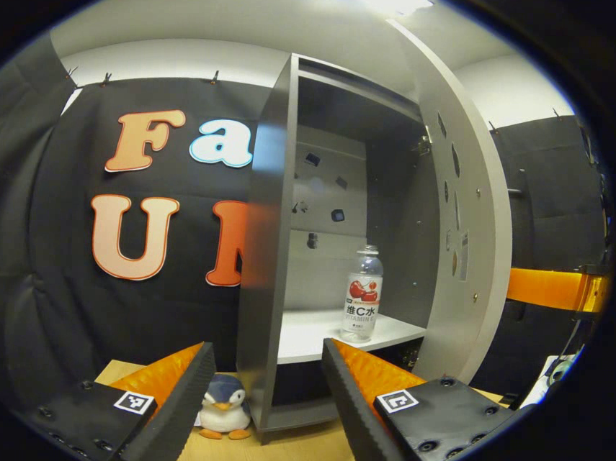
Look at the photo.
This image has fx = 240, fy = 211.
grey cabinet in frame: yes
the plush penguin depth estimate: 277 mm
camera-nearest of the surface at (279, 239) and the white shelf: the surface at (279, 239)
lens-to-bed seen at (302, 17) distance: no bed in this image
